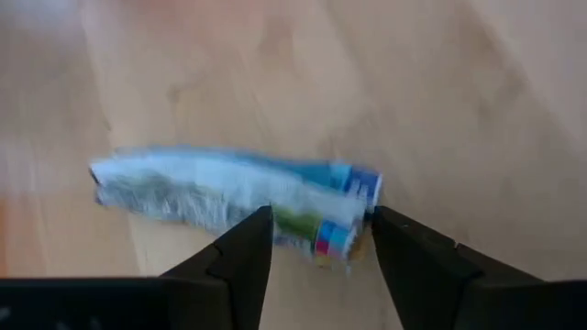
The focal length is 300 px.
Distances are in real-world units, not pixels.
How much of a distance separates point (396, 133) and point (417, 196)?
2.7 centimetres

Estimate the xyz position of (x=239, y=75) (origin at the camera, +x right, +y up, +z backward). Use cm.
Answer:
(-2.9, 4.8, -15.4)

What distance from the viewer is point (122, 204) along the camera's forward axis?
0.432ft

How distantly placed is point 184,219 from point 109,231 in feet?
0.25

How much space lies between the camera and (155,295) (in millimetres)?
35

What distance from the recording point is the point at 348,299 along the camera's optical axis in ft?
0.39

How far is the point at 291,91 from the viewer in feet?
0.47

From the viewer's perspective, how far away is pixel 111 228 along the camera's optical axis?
17.0 cm

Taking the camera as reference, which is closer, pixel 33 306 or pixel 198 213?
pixel 33 306

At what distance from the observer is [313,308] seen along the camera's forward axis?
0.12 meters

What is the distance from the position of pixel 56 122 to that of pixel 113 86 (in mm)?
56

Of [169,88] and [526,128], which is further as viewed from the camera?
[169,88]

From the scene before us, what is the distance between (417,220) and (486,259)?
0.153ft

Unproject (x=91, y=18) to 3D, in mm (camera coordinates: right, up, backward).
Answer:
(-146, 107, -211)

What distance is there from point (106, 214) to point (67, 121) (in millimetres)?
80

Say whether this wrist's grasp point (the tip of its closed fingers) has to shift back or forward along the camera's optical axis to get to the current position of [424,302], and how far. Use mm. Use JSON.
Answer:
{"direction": "back", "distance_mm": 36}

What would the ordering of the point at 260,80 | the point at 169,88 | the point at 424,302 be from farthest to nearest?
the point at 169,88 > the point at 260,80 > the point at 424,302

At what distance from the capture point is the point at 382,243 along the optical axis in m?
0.10

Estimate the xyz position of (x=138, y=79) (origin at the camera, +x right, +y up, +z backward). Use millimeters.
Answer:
(-96, 55, -182)

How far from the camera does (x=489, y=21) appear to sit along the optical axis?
4.53 inches

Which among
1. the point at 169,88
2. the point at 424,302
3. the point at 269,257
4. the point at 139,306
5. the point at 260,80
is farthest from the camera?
the point at 169,88

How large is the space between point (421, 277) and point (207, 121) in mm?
125

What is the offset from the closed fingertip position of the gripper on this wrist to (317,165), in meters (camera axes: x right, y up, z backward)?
(-0.002, 0.019, -0.005)

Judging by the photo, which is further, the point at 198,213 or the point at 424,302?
the point at 198,213

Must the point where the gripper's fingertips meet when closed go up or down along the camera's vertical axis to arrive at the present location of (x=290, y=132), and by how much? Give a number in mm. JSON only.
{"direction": "up", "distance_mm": 35}

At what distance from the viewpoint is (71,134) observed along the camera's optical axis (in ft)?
0.65

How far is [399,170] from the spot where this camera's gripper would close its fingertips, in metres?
0.04
